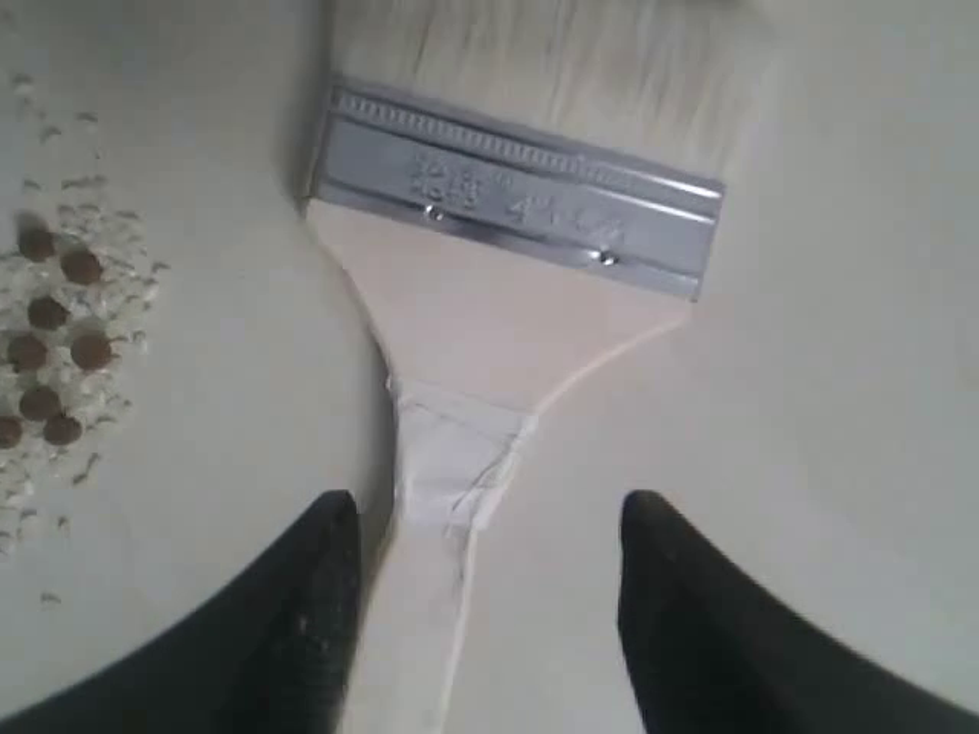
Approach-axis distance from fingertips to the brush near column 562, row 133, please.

89mm more.

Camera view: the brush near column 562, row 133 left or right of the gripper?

It's right for the brush near column 562, row 133.

